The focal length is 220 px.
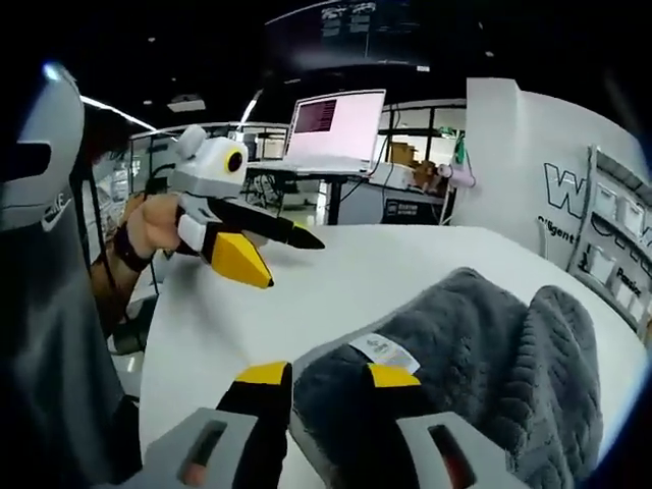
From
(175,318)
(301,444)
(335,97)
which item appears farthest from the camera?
(335,97)

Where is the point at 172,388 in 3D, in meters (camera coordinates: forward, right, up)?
(0.098, -0.103, -0.084)

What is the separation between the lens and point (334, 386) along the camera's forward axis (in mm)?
118

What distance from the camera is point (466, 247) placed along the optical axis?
1.557 feet

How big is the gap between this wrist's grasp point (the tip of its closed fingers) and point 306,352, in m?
0.04

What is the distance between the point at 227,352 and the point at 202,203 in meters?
0.13

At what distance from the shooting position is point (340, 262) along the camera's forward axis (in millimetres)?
306

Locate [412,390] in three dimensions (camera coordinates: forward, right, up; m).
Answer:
(0.074, 0.036, -0.053)

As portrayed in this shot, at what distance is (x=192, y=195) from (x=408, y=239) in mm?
409

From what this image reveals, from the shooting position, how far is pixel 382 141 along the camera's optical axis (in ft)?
13.08

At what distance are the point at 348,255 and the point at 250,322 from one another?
196 millimetres

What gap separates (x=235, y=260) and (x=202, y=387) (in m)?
0.09

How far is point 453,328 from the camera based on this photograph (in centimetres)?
17.1

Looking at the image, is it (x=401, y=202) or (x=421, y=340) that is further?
(x=401, y=202)

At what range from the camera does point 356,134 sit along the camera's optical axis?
1.623 ft

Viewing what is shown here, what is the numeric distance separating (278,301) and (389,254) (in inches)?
8.69

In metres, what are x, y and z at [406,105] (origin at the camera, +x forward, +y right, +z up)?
(3.130, 1.543, 3.063)

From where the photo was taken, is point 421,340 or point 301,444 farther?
point 421,340

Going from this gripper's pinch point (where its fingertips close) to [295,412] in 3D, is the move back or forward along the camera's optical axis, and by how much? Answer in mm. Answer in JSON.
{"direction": "back", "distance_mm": 23}

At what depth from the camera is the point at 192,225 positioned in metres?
0.14

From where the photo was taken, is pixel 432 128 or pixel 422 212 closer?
pixel 422 212

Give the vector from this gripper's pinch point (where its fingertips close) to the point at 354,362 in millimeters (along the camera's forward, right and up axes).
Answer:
(9, 7, -13)

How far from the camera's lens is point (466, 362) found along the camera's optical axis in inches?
5.24

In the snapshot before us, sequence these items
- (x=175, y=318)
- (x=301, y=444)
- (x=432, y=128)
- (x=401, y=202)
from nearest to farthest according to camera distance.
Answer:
1. (x=301, y=444)
2. (x=175, y=318)
3. (x=401, y=202)
4. (x=432, y=128)

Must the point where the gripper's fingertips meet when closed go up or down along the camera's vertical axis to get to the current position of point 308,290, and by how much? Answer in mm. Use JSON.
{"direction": "up", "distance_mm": 26}

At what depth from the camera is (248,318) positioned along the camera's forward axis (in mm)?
178

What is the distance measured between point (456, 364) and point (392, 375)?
86 mm
